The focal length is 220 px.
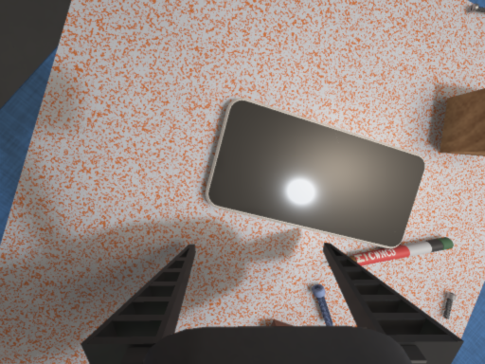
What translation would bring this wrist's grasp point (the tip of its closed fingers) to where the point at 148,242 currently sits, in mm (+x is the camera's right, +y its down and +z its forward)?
(-76, -2, 7)

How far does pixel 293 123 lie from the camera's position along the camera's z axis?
148 millimetres

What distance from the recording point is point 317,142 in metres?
0.15

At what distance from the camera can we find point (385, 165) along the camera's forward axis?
0.16 meters

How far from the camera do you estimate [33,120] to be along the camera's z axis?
13.5 centimetres

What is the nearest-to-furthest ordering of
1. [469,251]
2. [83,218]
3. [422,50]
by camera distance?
[83,218] < [422,50] < [469,251]

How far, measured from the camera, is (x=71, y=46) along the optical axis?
0.437 ft

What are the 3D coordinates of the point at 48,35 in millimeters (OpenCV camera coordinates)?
(-812, -611, 911)

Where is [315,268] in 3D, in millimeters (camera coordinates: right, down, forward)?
(57, 68, 170)

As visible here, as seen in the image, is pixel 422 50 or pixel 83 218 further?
pixel 422 50

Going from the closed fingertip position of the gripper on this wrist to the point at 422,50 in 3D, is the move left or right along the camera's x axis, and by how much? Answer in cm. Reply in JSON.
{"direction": "right", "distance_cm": 12.5}

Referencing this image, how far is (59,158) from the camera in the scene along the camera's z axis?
0.454 ft

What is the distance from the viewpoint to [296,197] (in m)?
0.15

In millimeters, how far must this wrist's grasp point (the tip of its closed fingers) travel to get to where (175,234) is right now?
59

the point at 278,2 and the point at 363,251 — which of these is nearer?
the point at 278,2

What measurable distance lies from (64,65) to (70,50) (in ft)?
0.03

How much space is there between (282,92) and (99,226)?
0.506 ft

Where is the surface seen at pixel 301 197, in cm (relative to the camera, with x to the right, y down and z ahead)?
(4.2, 1.1, 15.4)

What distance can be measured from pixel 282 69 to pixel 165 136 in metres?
0.09

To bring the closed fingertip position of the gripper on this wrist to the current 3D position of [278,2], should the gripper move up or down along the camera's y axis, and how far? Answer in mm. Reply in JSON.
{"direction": "up", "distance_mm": 164}

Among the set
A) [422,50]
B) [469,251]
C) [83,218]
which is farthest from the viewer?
[469,251]

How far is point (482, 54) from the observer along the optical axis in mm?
172

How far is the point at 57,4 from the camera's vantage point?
90.6cm

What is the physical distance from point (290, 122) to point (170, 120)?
8.1 centimetres

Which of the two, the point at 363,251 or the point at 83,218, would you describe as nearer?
the point at 83,218

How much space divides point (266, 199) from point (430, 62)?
165 millimetres

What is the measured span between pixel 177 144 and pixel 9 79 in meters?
1.26
